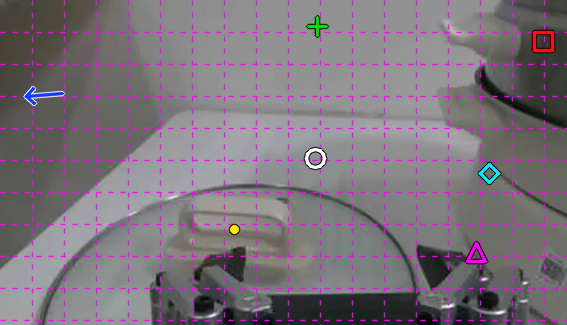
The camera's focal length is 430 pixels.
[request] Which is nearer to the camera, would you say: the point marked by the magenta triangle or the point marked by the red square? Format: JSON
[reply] {"answer": "point marked by the red square"}
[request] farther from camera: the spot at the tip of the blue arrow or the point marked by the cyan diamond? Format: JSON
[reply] {"answer": "spot at the tip of the blue arrow"}
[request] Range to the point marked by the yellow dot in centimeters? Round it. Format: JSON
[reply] {"answer_cm": 34}
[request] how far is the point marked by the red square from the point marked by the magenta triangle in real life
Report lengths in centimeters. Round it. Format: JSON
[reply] {"answer_cm": 19}
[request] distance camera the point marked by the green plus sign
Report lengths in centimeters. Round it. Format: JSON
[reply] {"answer_cm": 65}
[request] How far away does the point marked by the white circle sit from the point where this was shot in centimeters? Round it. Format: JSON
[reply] {"answer_cm": 55}
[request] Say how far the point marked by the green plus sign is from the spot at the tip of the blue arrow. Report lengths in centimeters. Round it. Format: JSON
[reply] {"answer_cm": 53}
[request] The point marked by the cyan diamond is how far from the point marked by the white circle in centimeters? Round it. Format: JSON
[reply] {"answer_cm": 25}
